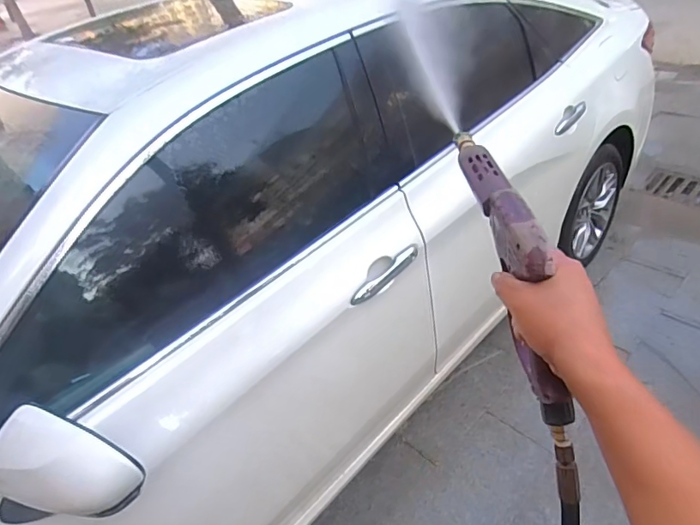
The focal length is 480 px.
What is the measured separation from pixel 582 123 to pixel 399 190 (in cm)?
93.7

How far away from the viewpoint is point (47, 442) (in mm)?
742

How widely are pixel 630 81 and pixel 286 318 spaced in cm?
200.5

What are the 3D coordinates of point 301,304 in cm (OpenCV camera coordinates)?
(-11.1, 9.7, 114.0)

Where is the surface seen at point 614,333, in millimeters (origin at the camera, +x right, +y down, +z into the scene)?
(1229, 329, 2147)

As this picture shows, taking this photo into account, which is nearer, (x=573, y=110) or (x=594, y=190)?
(x=573, y=110)

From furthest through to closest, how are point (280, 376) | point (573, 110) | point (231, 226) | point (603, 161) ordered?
point (603, 161)
point (573, 110)
point (231, 226)
point (280, 376)

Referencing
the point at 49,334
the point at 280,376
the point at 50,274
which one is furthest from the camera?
the point at 280,376

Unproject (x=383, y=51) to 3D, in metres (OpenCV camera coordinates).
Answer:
(0.090, -0.553, 1.259)

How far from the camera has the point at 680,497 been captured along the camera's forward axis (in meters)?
0.320

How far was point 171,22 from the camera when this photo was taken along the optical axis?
8.122 ft

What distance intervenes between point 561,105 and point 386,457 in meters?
1.451

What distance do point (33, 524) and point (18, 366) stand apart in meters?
0.277

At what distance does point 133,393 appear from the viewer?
931 mm

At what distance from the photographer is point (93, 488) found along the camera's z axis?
721 mm

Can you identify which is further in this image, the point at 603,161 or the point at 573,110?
the point at 603,161

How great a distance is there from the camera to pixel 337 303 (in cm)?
119.5

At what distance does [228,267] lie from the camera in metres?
1.627

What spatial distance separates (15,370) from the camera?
94.4 cm

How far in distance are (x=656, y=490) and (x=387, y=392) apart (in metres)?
1.188

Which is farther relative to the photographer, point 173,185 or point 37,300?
point 173,185

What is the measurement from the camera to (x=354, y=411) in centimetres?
143.9

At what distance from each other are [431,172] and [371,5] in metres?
0.548
